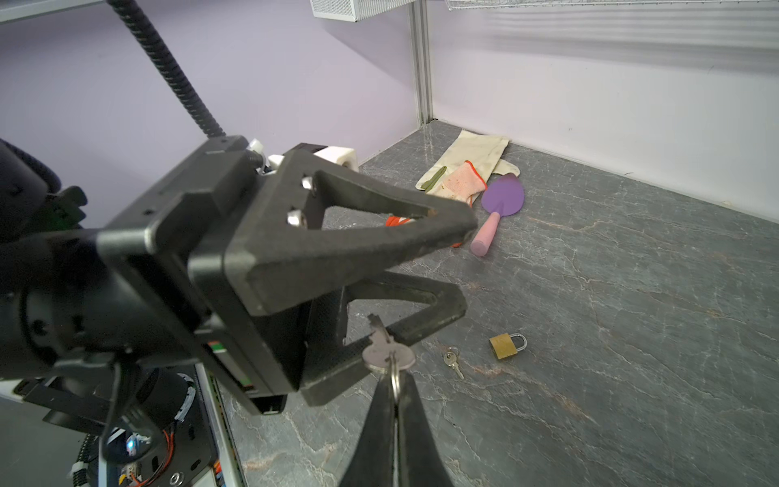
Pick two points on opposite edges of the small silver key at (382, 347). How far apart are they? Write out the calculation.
Actual size ≈ 1.5 cm
Edge pixels: (366, 364), (393, 337)
Size in pixels = √((393 - 366)² + (364 - 337)²) = 38 px
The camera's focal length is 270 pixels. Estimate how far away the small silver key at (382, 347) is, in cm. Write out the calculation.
Depth = focal length × actual size / size in pixels = 270 × 1.5 / 38 = 10.7 cm
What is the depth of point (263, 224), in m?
0.077
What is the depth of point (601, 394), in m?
0.287
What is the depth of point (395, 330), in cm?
12.2
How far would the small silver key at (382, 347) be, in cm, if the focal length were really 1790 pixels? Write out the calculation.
Depth = focal length × actual size / size in pixels = 1790 × 1.5 / 38 = 70.7 cm
